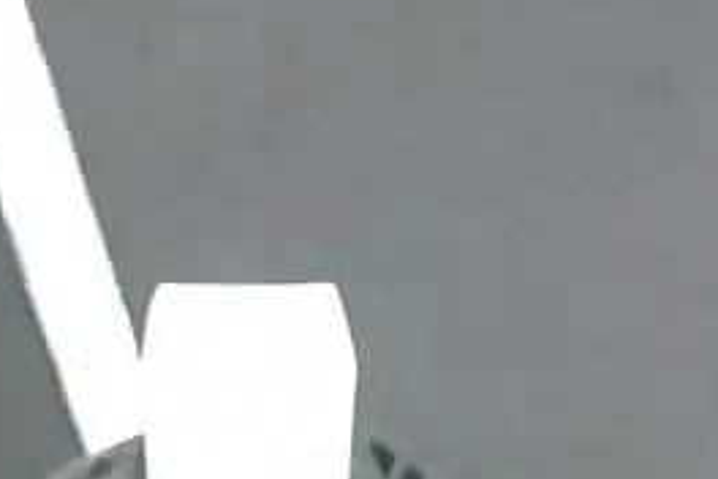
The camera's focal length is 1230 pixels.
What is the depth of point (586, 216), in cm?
28.8
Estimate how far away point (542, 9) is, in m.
0.290
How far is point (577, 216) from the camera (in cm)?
28.7
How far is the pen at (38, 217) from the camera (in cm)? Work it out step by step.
Physical span ≈ 1.7 cm
Opposite edges: (6, 229), (90, 199)
Span in the image = √((90 − 6)² + (229 − 199)²) = 89 px
Depth = focal length × physical span / span in the image = 1230 × 1.7 / 89 = 23.5 cm
